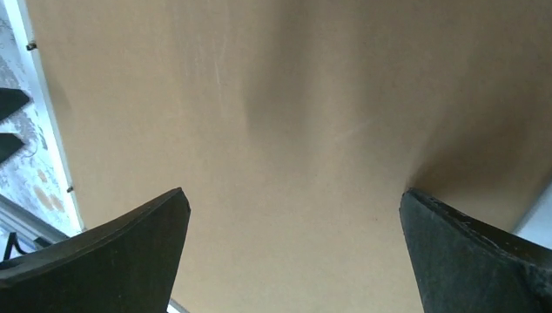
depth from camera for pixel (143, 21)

18.9 cm

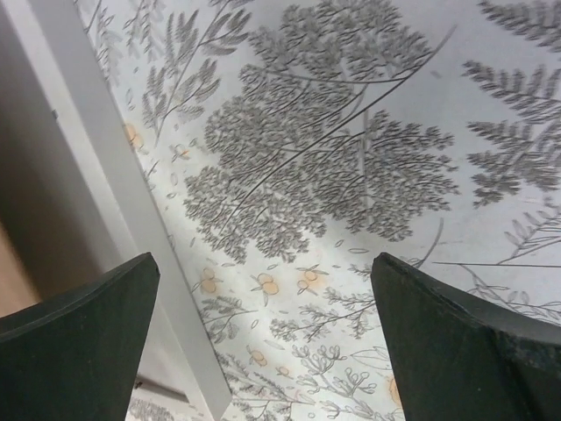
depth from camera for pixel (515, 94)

12.8 cm

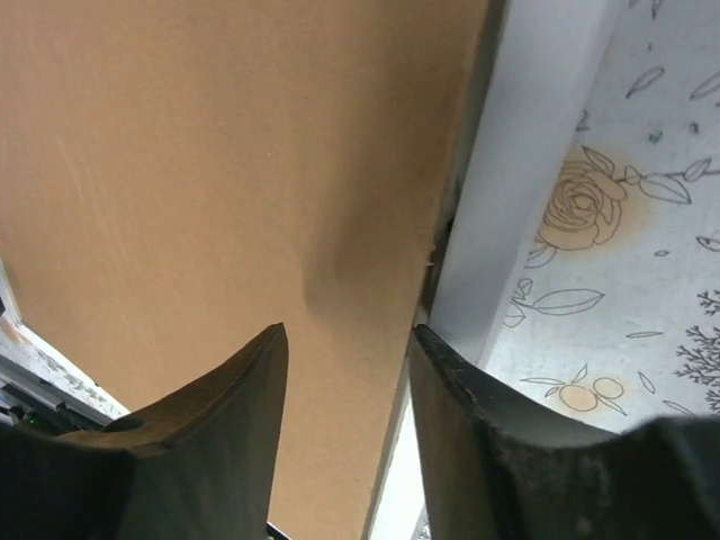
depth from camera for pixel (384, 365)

15.5 cm

